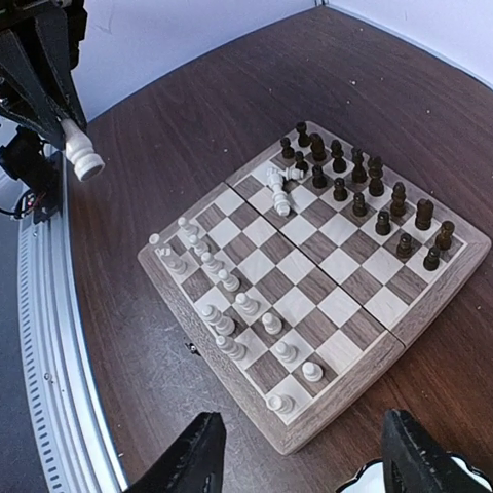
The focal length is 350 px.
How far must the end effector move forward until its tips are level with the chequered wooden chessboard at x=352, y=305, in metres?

About 0.202 metres.

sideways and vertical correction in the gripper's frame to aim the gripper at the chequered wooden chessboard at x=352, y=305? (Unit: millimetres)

48 millimetres right, 90 millimetres down.

